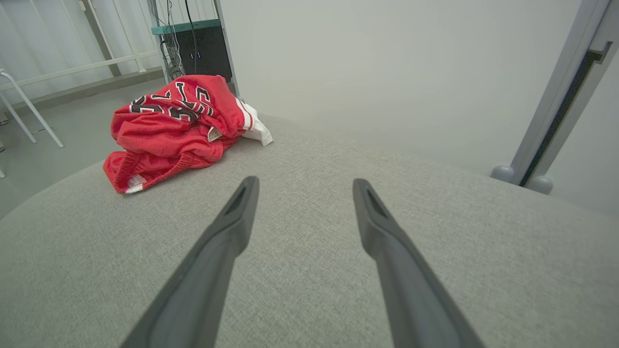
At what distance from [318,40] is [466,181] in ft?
1.86

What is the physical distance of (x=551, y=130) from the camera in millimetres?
451

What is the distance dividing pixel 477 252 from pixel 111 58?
355.7 centimetres

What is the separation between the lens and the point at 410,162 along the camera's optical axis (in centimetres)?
35.2

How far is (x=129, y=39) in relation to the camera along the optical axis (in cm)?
250.2

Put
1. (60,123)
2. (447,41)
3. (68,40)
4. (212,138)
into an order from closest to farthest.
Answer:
(212,138), (447,41), (60,123), (68,40)

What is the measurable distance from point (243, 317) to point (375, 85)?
610 mm

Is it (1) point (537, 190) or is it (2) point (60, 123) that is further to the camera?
(2) point (60, 123)

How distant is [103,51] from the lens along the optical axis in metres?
2.46

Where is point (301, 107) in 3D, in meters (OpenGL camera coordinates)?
(-0.029, 0.230, -0.842)

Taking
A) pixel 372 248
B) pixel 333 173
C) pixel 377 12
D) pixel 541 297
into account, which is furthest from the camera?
pixel 377 12

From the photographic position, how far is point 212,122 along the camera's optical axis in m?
0.35

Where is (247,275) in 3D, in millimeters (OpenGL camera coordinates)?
(-52, -88, -197)

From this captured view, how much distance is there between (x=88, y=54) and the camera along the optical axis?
7.853 feet

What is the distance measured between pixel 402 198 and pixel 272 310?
0.18 m

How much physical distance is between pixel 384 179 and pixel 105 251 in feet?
1.05

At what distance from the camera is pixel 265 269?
7.94 inches

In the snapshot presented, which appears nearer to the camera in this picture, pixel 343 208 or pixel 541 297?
pixel 541 297

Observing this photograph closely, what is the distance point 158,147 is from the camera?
0.972 ft

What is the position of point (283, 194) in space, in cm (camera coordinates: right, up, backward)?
(-3.1, -2.7, -28.3)

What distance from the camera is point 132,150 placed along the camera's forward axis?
289 millimetres

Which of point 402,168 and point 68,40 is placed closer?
point 402,168

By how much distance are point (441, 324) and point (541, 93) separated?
0.58 m
